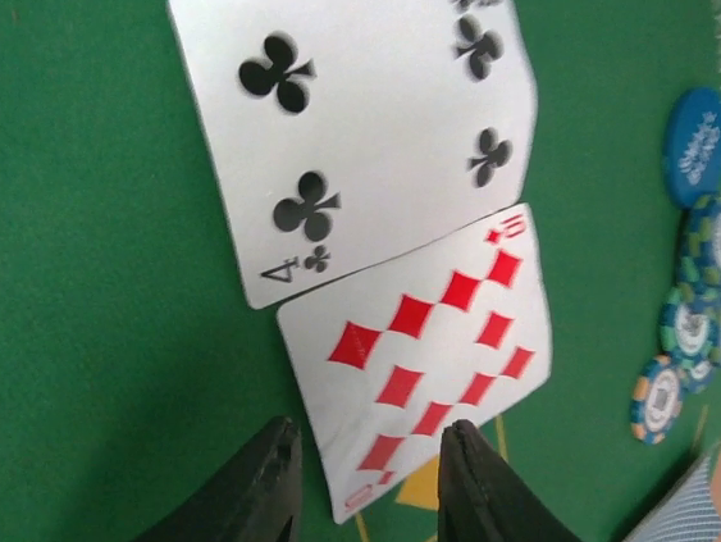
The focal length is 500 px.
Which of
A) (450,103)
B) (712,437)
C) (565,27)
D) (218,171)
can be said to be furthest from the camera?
(712,437)

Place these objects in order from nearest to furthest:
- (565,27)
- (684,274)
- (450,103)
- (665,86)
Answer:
(450,103) < (565,27) < (665,86) < (684,274)

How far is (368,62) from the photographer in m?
0.108

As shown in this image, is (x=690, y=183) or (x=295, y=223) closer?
(x=295, y=223)

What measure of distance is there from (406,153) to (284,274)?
0.132ft

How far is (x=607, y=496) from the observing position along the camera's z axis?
20.6cm

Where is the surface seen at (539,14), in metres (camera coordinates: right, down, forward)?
(0.051, -0.073, 0.140)

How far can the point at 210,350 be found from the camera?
102 mm

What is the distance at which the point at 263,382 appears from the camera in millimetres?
109

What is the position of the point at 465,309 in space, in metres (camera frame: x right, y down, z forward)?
(0.029, 0.011, 0.137)

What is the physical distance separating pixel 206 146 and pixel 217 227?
0.015 metres

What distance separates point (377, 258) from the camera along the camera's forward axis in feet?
0.389

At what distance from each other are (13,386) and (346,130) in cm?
7.8

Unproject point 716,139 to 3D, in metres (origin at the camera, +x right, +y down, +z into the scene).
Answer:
(0.150, -0.056, 0.206)

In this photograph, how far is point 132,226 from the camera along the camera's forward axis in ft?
0.296

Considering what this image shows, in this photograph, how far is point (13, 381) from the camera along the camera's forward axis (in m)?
0.083

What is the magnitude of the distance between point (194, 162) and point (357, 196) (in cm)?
3.6

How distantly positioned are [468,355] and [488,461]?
69 mm

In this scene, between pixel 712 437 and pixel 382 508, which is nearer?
pixel 382 508

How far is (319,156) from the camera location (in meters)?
0.106

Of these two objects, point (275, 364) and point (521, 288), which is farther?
point (521, 288)

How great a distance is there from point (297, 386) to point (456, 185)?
2.48 inches

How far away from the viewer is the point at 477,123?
126 mm
